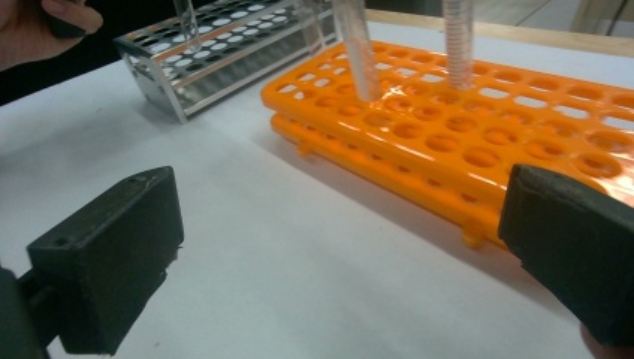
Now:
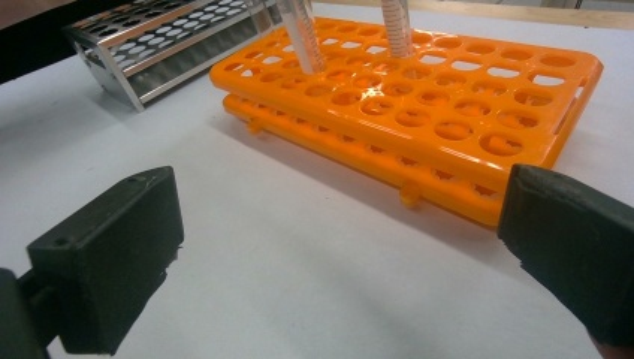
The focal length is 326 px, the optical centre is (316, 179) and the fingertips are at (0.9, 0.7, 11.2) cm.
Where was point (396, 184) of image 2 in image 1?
[458, 222]
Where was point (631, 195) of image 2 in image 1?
out of view
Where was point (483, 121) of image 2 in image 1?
[552, 163]
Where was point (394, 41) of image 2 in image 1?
[455, 72]
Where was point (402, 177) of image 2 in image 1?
[464, 214]
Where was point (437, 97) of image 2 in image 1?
[501, 135]
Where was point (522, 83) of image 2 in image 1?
[593, 124]
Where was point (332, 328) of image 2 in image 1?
out of view
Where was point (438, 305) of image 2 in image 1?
[507, 355]
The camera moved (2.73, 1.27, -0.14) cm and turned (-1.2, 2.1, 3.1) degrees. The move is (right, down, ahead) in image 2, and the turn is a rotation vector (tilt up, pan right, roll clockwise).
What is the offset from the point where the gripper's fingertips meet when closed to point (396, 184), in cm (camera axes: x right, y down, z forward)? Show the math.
Match in image 1: (458, 222)
Lens distortion: small
Corrected for the turn = (458, 222) rotated by (1.2, -2.1, -3.1) degrees = (446, 207)
Shift in x = 446 − 396 = 50 px
Pixels from centre = 446 − 316 = 130 px
Depth = (focal length × move right − pixels from centre × move ahead) ÷ shift = (326 × 2.73 − 130 × (-0.14)) ÷ 50 = (889.98 − (-18.2)) ÷ 50 = 908.18 ÷ 50 = 18.2 cm
Right of the camera = (x − centre x) × depth ÷ focal length = (396 − 316) × 18.2 ÷ 326 = 4.5 cm
Down from the camera = (y − centre y) × depth ÷ focal length = (184 − 179) × 18.2 ÷ 326 = 0.3 cm
From the fingertips = (right, down, depth) − fingertips = (4.5, 0.3, 18.2) − (0.9, 0.7, 11.2) = (3.6, -0.4, 7.0) cm
Between the fingers? no
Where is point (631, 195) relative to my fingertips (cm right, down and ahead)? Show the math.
Match in image 1: out of view, so can't triangulate
Estimated depth ≈ 17.5 cm
Right of the camera ≈ 17.1 cm
Down from the camera ≈ 0.9 cm
From the fingertips = (right, down, depth) − fingertips = (17.1, 0.9, 17.5) − (0.9, 0.7, 11.2) = (16.2, 0.2, 6.3) cm
Between the fingers? no
